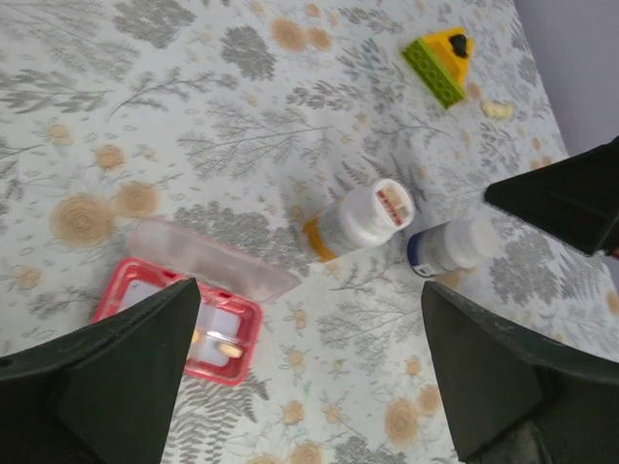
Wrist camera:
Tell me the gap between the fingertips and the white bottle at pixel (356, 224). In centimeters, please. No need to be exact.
approx 17 cm

